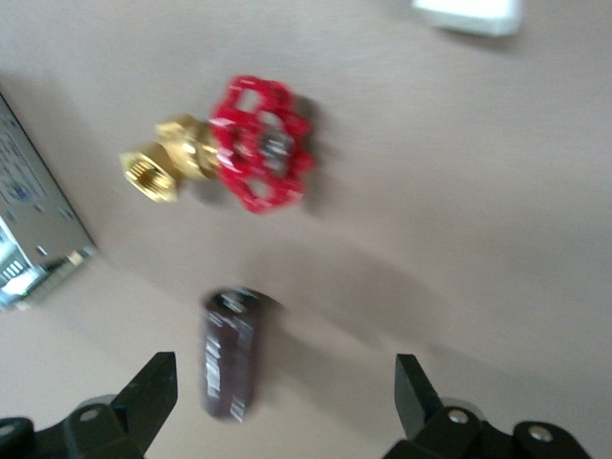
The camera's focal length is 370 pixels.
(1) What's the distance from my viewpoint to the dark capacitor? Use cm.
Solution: 17.7
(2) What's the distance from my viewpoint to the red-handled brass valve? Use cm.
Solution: 12.6
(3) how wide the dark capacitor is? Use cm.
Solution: 2.6
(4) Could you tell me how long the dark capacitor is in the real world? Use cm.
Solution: 6.5
